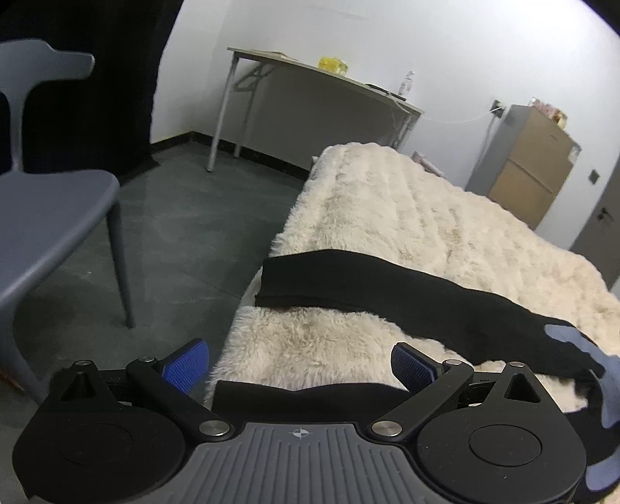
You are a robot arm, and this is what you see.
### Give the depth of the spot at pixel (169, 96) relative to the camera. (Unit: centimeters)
137.6 cm

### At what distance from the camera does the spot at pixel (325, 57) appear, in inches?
47.4 in

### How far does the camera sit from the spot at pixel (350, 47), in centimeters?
127.3 cm

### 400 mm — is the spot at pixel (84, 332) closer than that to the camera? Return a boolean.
False

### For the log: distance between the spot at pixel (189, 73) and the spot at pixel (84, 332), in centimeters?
162.2 cm

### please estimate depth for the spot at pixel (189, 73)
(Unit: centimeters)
140.6 cm

